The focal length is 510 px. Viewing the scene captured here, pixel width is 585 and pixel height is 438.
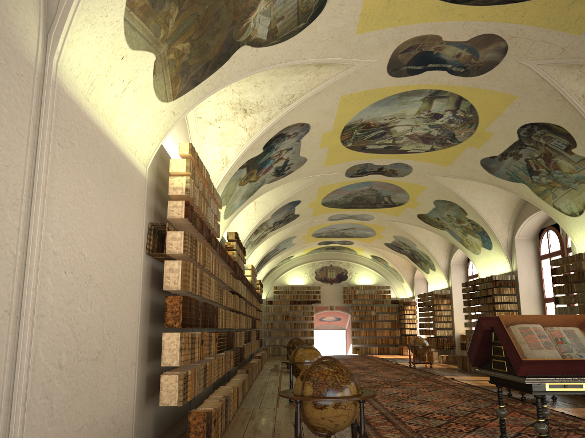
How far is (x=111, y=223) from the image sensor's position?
19.9ft

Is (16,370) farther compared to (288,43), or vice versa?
(288,43)

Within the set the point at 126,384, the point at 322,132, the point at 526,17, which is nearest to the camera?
the point at 126,384

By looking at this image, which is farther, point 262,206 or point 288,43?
point 262,206

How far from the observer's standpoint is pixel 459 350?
26794 millimetres

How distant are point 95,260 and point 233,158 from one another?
6.82 metres

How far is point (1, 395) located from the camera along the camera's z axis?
3.86 meters

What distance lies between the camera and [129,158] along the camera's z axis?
677 cm

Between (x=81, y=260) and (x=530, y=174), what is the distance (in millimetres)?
13807

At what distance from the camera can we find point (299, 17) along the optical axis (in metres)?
8.20

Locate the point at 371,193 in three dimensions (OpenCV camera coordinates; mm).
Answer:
(3351, -1541, 21609)

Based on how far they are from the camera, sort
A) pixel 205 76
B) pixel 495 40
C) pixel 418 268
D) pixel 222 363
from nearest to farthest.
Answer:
pixel 205 76
pixel 495 40
pixel 222 363
pixel 418 268

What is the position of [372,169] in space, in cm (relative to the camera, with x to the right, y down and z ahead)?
(292, -217, 1844)

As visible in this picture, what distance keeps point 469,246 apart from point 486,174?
690 cm

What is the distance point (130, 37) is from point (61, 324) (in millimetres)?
3190

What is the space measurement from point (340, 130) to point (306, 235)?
15.9 meters

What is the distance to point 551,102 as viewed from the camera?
1179cm

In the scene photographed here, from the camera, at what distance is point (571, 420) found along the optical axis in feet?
32.3

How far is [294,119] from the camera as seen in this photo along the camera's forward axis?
40.0 feet

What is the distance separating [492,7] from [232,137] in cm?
595

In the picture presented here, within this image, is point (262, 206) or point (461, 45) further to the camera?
point (262, 206)

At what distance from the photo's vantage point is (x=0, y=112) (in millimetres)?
3852

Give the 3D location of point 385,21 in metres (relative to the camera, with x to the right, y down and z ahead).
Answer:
(1.70, -3.80, 9.26)
